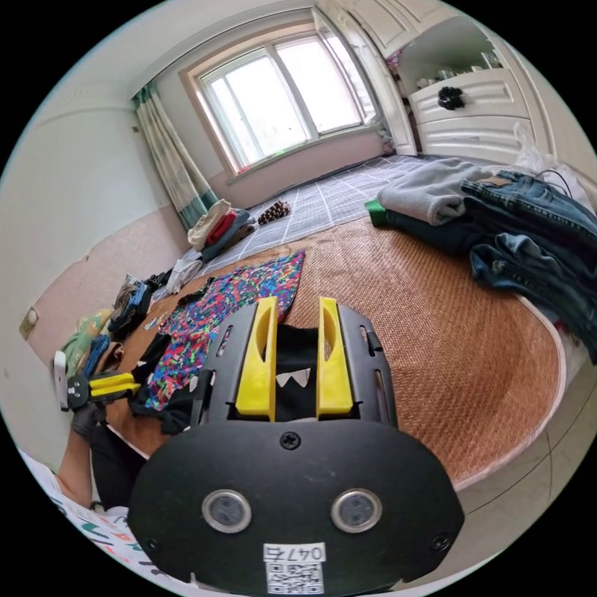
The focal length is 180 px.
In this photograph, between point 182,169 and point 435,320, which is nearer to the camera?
point 435,320

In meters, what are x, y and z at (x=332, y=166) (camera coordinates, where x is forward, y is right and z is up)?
(2.080, 0.446, 1.785)

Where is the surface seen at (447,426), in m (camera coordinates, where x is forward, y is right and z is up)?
(0.142, 0.180, -0.155)

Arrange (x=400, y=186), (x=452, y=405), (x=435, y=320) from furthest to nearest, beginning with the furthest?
(x=400, y=186) → (x=435, y=320) → (x=452, y=405)

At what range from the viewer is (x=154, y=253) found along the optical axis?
184.9 cm

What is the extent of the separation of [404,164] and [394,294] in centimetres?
180.3

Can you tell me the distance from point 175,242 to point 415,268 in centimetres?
282.3

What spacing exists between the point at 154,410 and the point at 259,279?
1.658 ft

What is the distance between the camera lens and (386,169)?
1.38m

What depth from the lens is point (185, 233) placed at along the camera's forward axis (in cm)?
238.8

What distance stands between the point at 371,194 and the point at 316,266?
0.70 m

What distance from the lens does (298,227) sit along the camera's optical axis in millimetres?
930

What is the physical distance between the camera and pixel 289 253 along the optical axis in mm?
698

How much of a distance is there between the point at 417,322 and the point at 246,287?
1.691 ft

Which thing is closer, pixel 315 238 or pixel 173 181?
pixel 315 238

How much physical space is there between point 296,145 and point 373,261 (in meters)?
2.58

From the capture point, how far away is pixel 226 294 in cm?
64.2

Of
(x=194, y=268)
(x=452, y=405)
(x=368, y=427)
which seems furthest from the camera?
(x=194, y=268)

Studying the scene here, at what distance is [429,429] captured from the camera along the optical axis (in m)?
0.15

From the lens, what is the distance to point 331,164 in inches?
81.32

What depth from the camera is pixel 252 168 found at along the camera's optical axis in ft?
6.95

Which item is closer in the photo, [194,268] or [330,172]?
[194,268]

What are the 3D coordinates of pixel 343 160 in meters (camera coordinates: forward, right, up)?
(2.018, 0.592, 1.860)
